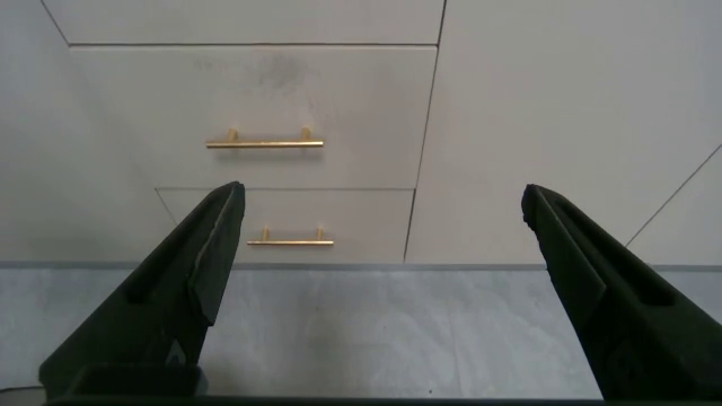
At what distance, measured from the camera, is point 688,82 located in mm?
419

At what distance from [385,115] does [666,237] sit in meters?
0.587

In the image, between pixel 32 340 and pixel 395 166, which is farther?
pixel 32 340

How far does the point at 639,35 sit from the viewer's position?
1.233 feet

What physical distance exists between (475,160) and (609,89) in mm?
170

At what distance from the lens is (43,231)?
0.635m

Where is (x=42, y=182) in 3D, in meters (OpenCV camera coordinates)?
(-0.469, -0.027, 0.539)

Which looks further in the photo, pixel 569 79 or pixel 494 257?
pixel 494 257

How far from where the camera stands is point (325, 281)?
0.787 metres

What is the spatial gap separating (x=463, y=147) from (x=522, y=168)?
102 mm

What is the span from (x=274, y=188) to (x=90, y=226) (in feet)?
1.136

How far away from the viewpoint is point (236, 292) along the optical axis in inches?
30.44

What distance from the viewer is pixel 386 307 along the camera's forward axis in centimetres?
75.4

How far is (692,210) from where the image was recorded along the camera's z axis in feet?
1.969

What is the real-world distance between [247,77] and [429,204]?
1.037 ft

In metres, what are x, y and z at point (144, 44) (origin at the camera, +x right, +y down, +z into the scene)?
(-0.224, -0.162, 0.381)

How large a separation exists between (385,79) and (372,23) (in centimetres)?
6.3

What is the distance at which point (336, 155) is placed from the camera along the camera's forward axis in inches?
19.28

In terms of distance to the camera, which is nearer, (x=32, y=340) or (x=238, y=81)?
(x=238, y=81)

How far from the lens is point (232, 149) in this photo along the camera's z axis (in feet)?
1.580

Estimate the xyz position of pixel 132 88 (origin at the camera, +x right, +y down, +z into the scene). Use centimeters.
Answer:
(-25.8, -12.7, 41.6)
